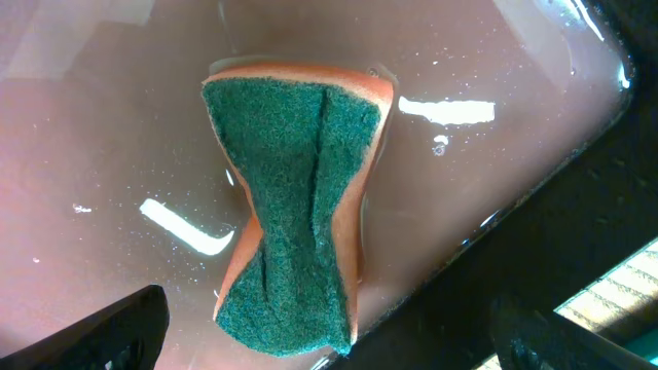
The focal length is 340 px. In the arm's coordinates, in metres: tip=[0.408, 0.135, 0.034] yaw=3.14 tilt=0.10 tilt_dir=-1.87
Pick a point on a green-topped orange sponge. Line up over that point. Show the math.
Green-topped orange sponge: at (293, 207)
Where the gripper would land: (326, 279)
Gap right in the picture ≈ -0.009 m
Gap up in the picture ≈ 0.025 m
Picture right, in the arm's axes = (cos(yaw), sin(yaw)) = (cos(3.14), sin(3.14)) = (-1.000, 0.002)
Picture up, in the arm's axes = (-sin(yaw), cos(yaw)) = (-0.002, -1.000)
Move = gap right × picture right + gap up × picture up = -0.009 × (-1.000, 0.002) + 0.025 × (-0.002, -1.000) = (0.009, -0.025) m
New position = tip + move = (0.408, 0.135) + (0.009, -0.025) = (0.417, 0.110) m
Distance to move = √(0.009² + (-0.025)²) = 0.027 m
Already lined up (within 0.02 m)? 0.027 ≥ 0.02, so no
